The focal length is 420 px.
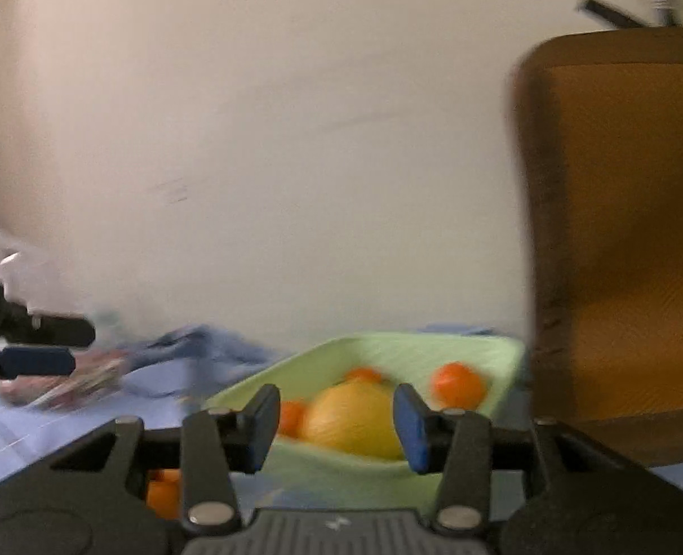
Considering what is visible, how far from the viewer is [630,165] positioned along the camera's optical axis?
0.244 metres

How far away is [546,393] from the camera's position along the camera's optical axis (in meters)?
0.276

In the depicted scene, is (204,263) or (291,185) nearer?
(291,185)

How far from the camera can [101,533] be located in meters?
0.045

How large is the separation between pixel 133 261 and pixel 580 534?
555mm

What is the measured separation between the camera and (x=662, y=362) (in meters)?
0.249

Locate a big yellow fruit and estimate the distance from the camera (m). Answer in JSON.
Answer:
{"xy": [354, 420], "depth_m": 0.211}

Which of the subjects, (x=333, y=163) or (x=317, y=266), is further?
(x=317, y=266)

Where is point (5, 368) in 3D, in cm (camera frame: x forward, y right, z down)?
(19.3, -20.8, 5.4)

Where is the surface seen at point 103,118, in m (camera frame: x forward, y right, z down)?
(0.461, -0.313, -0.214)

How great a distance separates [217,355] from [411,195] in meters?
0.279

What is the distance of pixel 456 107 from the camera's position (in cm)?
30.8

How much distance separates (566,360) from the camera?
297 mm

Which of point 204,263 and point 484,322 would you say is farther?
point 204,263

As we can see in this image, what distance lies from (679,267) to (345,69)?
12.65 inches

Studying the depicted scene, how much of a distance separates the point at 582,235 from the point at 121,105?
0.520 meters

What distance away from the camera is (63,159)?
514mm

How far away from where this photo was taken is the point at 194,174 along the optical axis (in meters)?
0.427

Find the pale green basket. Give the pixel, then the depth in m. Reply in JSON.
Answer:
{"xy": [492, 352], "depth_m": 0.287}
